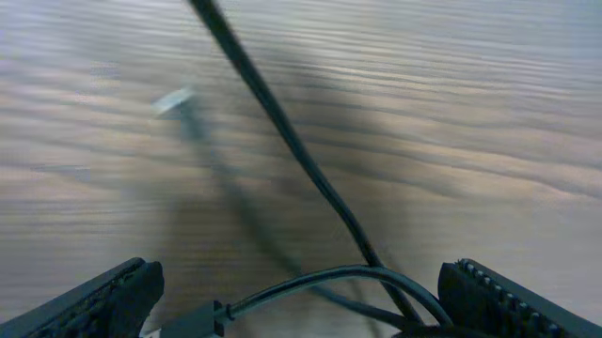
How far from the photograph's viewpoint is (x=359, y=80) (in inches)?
7.92

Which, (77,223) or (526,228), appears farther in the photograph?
(526,228)

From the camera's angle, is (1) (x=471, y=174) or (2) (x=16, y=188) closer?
(2) (x=16, y=188)

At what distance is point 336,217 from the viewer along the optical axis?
0.166 m

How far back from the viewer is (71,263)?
5.50 inches

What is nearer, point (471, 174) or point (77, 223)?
point (77, 223)

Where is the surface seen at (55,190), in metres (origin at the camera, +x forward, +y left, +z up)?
(0.150, 0.123, -0.010)

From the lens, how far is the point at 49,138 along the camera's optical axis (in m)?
0.158

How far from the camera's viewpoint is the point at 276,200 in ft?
0.540

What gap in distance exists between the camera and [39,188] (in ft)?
0.489

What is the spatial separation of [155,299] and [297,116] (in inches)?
4.89

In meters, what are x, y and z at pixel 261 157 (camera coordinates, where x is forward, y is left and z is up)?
(0.172, 0.023, 0.007)

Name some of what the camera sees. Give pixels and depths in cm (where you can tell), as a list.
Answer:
- cables (281, 122)
- worktop (451, 112): 20.4 cm

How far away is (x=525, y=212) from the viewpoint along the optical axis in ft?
0.607

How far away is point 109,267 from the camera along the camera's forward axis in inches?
5.58

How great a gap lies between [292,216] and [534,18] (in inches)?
10.38

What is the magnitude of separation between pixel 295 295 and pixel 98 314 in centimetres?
9.9

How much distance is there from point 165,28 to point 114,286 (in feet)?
0.566
